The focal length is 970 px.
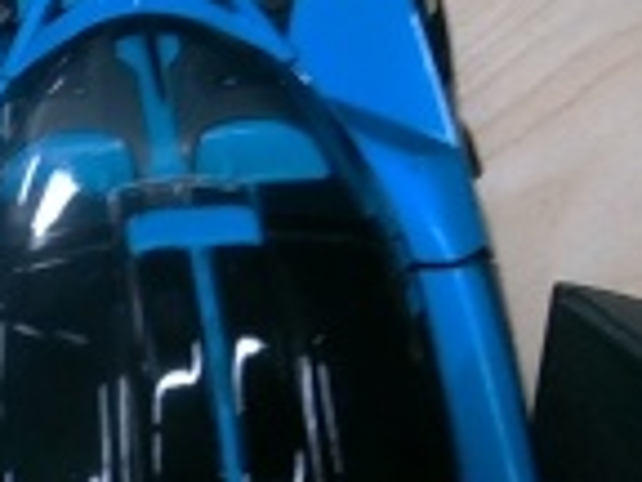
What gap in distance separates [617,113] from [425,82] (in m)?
0.045

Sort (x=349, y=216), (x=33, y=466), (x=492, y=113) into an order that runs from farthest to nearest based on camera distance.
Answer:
(x=492, y=113)
(x=349, y=216)
(x=33, y=466)

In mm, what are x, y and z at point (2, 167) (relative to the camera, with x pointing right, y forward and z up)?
(-32, 93, 8)

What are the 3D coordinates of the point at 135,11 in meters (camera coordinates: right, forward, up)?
(-0.020, 0.106, 0.025)

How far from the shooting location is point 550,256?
13.2 cm

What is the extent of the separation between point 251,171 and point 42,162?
2.1cm

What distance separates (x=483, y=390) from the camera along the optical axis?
3.55 inches

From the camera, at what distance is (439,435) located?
87 mm

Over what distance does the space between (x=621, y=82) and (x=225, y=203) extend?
78mm

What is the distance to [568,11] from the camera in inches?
5.91

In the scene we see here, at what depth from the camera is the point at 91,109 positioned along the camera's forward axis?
0.099m

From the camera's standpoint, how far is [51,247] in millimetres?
85

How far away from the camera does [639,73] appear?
5.81 inches

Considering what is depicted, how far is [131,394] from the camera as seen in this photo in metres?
0.077

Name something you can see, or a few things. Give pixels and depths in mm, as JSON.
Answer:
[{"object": "blue toy car", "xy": [171, 368], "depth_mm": 78}]

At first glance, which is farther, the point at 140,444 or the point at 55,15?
the point at 55,15

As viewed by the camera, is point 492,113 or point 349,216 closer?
point 349,216

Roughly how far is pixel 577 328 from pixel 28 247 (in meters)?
0.049
